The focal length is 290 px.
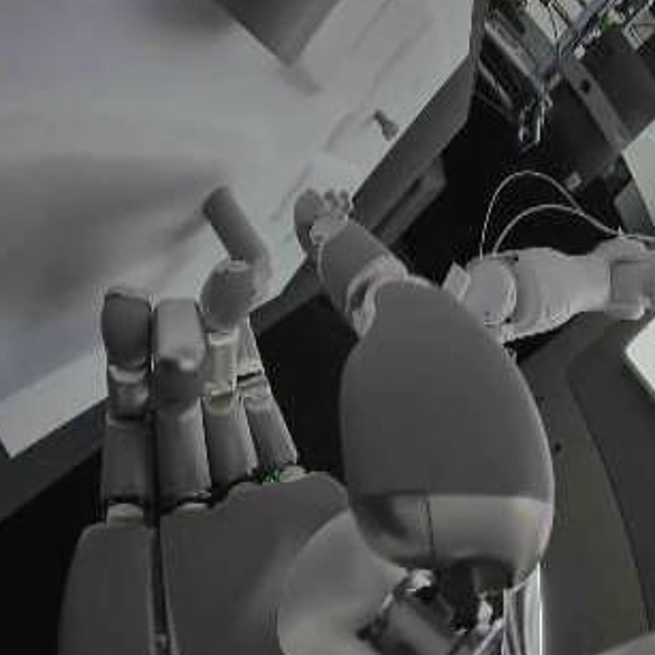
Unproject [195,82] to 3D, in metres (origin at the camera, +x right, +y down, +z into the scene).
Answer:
(-0.048, -0.072, 0.082)

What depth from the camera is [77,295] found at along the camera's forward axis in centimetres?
10.3

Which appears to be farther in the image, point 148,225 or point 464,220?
point 464,220

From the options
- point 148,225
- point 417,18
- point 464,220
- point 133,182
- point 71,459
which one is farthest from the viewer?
point 464,220

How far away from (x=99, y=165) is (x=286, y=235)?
212 mm

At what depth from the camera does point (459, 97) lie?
37.6 centimetres

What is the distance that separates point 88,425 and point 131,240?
0.805 ft

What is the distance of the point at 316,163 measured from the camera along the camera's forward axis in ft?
0.675

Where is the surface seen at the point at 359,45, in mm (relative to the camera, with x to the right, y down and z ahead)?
(20, -125, 128)

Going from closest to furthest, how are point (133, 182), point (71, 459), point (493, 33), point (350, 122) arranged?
point (133, 182)
point (350, 122)
point (71, 459)
point (493, 33)

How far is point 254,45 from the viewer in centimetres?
8.8

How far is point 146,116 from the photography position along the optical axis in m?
0.076

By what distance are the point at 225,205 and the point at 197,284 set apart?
95 mm

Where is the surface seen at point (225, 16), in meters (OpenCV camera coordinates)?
(-0.033, -0.084, 0.069)

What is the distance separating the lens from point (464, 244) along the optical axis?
2.931m

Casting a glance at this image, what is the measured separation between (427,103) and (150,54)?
12.94 inches

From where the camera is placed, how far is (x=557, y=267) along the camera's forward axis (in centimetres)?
35.1

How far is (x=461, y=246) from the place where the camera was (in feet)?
9.671

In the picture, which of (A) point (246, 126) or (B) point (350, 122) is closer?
(A) point (246, 126)

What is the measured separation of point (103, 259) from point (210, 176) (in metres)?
0.062

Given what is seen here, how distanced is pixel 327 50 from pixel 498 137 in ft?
10.635

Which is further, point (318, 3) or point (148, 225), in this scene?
point (148, 225)

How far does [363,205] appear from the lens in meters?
0.451
